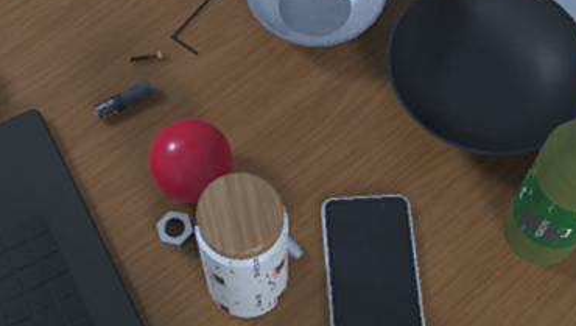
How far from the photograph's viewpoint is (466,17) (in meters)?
0.856

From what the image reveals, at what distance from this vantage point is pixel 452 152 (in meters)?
0.819

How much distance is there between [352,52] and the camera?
858mm

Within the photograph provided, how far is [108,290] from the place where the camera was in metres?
0.757

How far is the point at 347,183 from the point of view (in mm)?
807

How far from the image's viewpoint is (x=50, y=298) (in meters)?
0.754

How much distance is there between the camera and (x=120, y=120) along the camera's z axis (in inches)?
32.66

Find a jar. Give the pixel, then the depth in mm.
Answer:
(243, 242), 629 mm

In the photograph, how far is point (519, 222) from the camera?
0.745 meters
